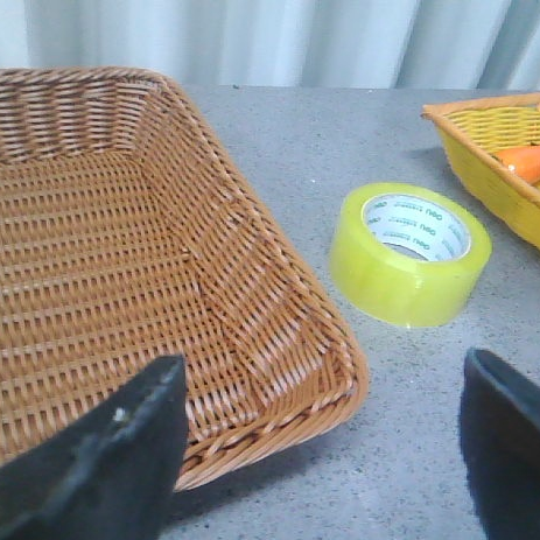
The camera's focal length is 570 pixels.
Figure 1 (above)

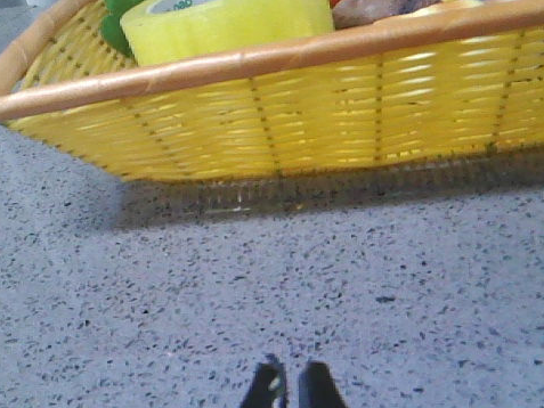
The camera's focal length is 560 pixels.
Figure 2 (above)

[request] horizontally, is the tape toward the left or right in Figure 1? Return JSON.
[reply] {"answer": "right"}
